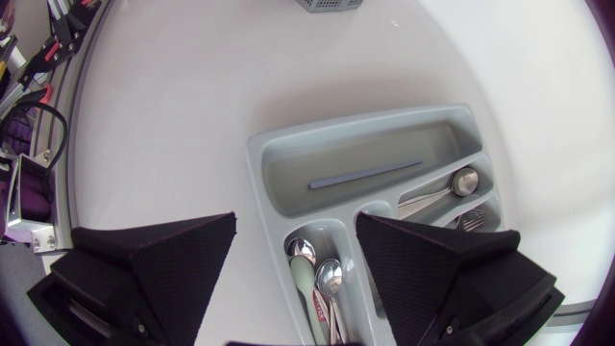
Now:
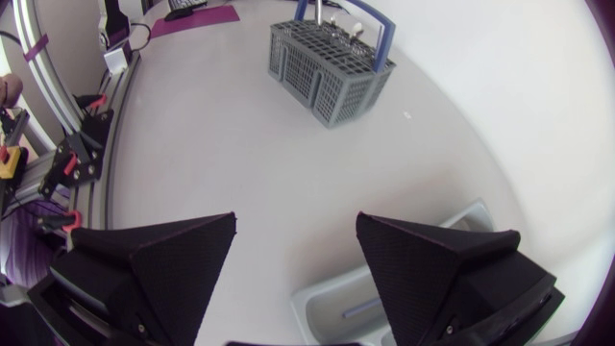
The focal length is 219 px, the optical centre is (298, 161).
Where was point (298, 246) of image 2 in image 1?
[263, 99]
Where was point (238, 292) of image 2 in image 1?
[190, 143]
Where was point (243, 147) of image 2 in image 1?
[221, 18]
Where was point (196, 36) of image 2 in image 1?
out of view
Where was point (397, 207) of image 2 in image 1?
[375, 87]
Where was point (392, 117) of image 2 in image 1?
[378, 20]
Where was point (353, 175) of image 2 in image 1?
[330, 50]
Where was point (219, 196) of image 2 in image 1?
[189, 54]
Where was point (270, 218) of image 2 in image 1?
[237, 72]
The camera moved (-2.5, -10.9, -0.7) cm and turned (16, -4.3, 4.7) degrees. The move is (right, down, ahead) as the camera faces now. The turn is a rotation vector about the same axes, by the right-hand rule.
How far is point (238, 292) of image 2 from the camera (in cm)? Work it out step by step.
In image 1: (190, 143)
Lens distortion: too large to triangulate
Depth: about 22.5 cm
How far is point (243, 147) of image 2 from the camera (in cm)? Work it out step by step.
In image 1: (221, 18)
Lens distortion: too large to triangulate
Depth: about 34.4 cm
